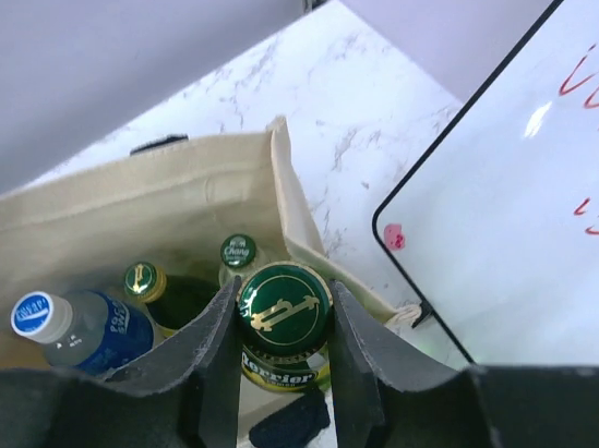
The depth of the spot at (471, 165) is 37.4 cm.
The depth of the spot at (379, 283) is 46.3 cm.
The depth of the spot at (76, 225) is 27.9 cm.
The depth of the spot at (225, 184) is 26.7 cm.
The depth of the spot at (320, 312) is 12.0 cm.
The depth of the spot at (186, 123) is 59.0 cm.
